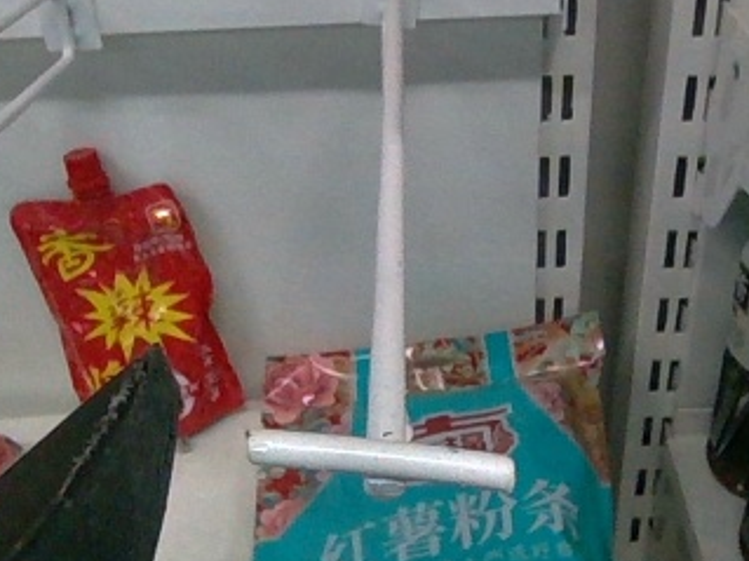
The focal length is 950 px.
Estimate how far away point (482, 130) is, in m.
0.514
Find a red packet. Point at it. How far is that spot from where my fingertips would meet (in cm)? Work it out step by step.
Where the fingertips would meet: at (555, 401), depth ≈ 10.0 cm
Red packet: at (116, 259), depth ≈ 50.4 cm
Forward = object depth − fingertip depth = 50.4 − 10.0 = 40.4 cm
Right of the fingertips ≈ -19.9 cm
Down from the fingertips ≈ 1.6 cm
Total distance = √(forward² + right² + down²) = √(40.4² + (-19.9)² + 1.6²) = 45.1 cm
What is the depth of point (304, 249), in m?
0.529
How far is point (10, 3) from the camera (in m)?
0.411
